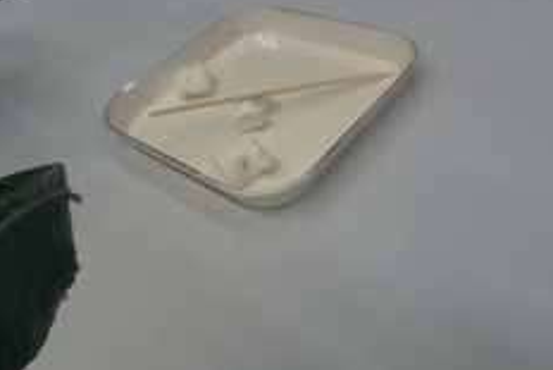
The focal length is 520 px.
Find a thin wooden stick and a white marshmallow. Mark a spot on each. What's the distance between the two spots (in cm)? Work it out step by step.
Thin wooden stick: at (361, 77), depth ≈ 30.9 cm
White marshmallow: at (241, 161), depth ≈ 26.2 cm
Difference in the image plane ≈ 8.4 cm
Depth difference = 30.9 - 26.2 = 4.7 cm
Distance = √(difference in the image plane² + depth difference²) = √(8.4² + 4.7²) = 9.6 cm
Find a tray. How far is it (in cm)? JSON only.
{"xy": [270, 46], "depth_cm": 36.4}
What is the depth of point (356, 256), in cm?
22.3
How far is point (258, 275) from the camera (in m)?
0.23
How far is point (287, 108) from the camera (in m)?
0.31
